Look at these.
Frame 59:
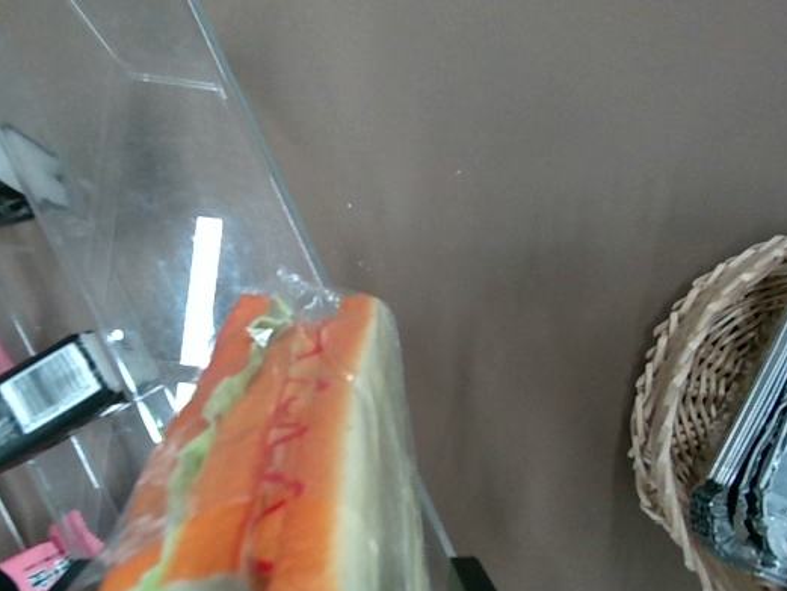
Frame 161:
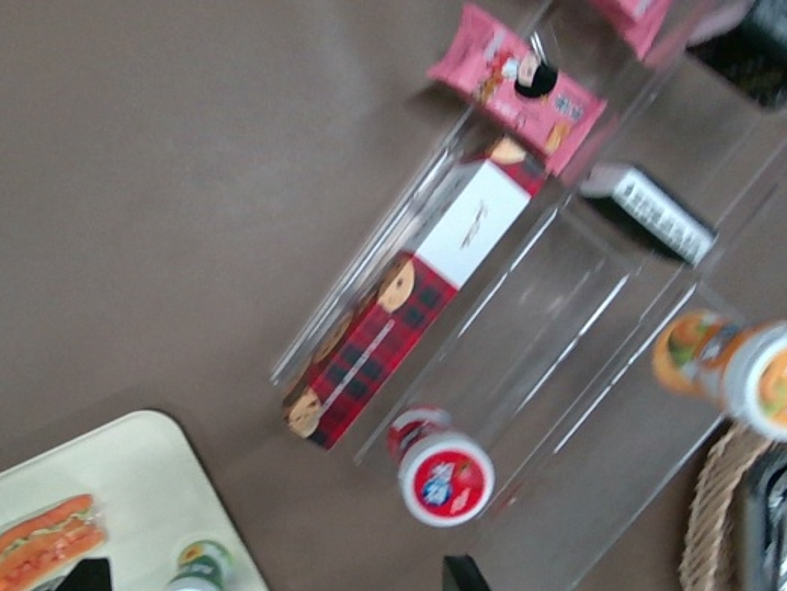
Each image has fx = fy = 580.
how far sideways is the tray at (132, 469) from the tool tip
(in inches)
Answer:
left 6 in
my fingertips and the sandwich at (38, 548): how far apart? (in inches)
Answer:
16 in
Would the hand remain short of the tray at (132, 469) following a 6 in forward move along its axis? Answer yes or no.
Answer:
yes
